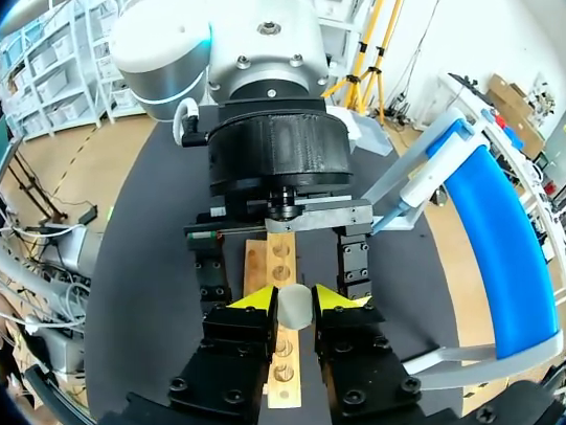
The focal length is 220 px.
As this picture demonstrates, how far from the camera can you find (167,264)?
0.328 metres

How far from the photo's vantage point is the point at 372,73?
1.498 m

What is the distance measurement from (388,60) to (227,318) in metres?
2.536

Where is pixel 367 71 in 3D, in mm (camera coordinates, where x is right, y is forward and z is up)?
(712, 1514, 1209)

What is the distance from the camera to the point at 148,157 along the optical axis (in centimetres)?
45.6

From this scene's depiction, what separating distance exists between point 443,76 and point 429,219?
147.6 cm

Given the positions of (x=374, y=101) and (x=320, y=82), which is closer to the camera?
(x=320, y=82)

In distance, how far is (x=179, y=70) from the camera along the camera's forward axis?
166 millimetres

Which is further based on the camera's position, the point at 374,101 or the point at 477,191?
the point at 374,101

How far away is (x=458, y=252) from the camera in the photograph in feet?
4.244

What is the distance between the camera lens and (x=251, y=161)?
0.246 ft

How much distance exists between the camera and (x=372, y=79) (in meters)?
1.540

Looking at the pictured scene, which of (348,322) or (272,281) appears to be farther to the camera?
(272,281)

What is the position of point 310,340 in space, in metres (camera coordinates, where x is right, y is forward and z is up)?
(0.038, 0.286, -0.190)

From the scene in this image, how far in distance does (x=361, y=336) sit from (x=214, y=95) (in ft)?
0.606

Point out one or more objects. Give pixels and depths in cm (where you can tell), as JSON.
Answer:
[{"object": "rack", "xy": [280, 267], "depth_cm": 26.1}, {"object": "stopper", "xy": [294, 306]}]

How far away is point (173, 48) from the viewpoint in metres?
0.136

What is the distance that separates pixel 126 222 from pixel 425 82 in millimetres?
2880
